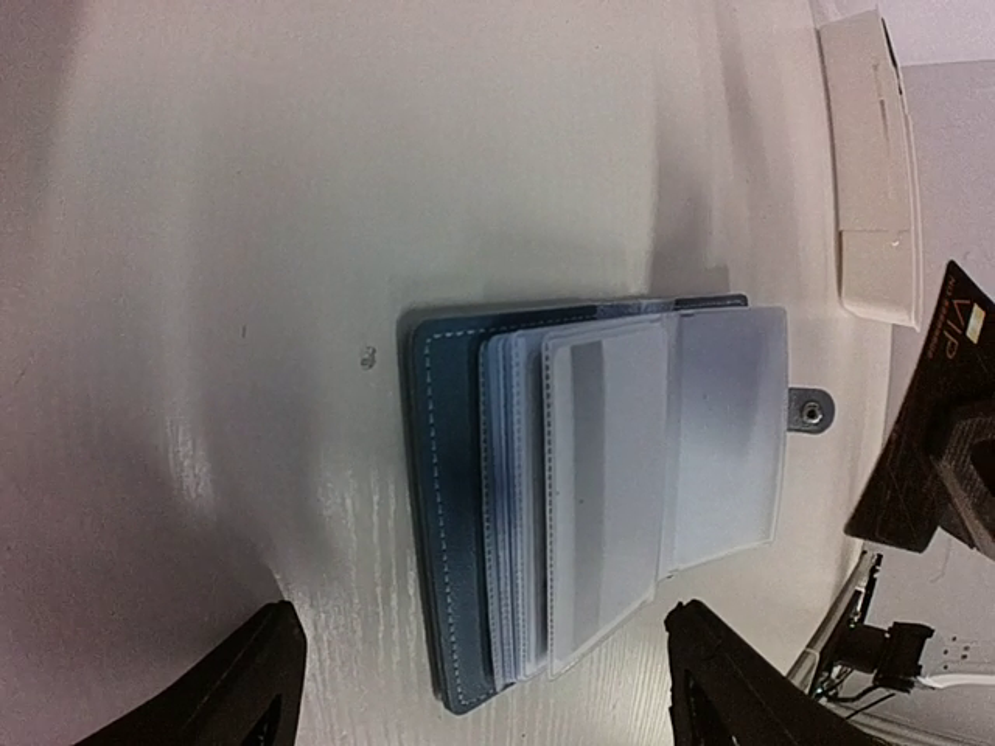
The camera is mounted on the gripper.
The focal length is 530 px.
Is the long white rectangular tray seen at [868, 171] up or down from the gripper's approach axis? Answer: Up.
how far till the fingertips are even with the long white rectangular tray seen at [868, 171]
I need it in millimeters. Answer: 281 millimeters.
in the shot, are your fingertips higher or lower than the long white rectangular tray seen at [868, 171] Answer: Lower.
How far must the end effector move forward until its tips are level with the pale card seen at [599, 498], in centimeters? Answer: 4.6 centimeters.
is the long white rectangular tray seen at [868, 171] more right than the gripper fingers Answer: Yes.
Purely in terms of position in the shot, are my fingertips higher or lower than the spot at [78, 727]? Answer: Higher.
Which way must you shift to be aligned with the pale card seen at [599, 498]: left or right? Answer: Right.
